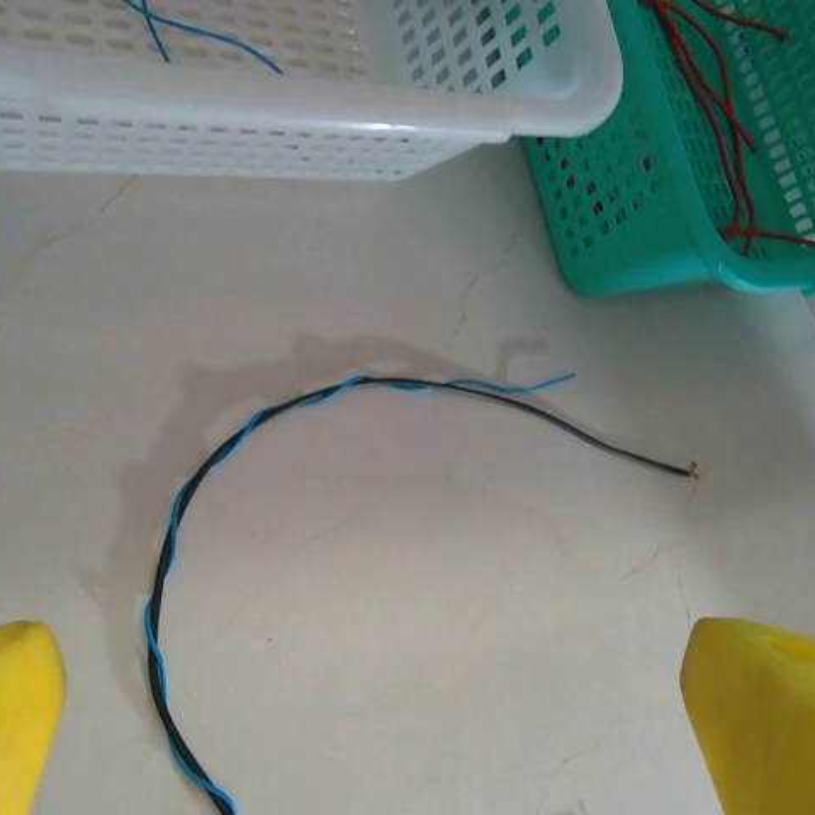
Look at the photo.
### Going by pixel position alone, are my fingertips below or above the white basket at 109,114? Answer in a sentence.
In the camera image, the fingertips are below the white basket at 109,114.

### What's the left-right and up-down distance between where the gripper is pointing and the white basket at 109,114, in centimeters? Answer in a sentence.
Shift 6.7 cm to the left and 6.6 cm up.

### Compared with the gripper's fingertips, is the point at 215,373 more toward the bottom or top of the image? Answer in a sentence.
The point at 215,373 is closer to the top edge than the gripper's fingertips.

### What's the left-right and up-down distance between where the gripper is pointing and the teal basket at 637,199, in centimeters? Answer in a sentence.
Shift 11.5 cm to the right and 2.9 cm up.

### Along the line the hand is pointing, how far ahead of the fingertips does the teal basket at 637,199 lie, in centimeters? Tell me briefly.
About 22.7 cm along the axis.

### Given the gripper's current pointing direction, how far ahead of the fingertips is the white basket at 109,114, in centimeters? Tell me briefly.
Around 11.5 cm to go.

